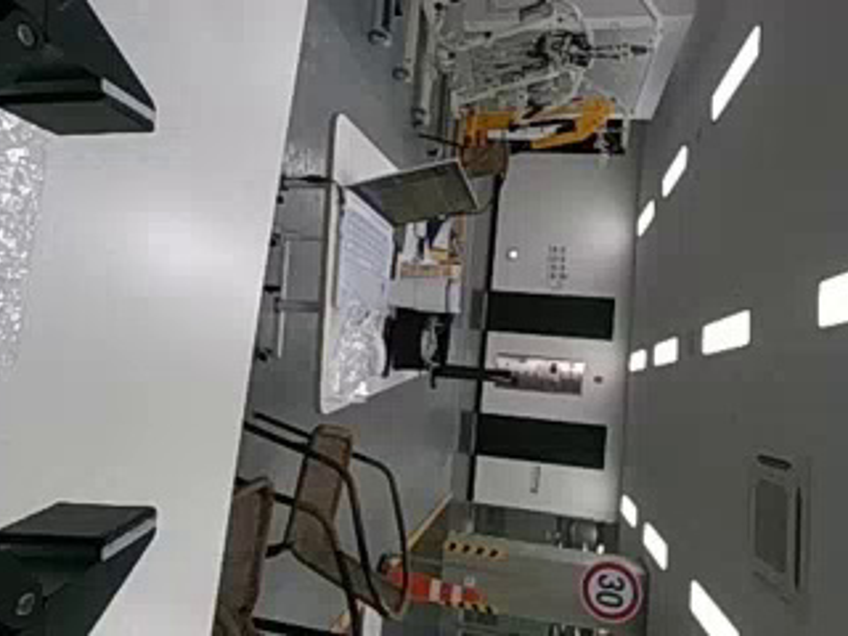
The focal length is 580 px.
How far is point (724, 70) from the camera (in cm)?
582.0
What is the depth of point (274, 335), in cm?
242.1
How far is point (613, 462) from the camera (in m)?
10.209
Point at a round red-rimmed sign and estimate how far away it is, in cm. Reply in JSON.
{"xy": [610, 584], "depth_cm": 439.4}
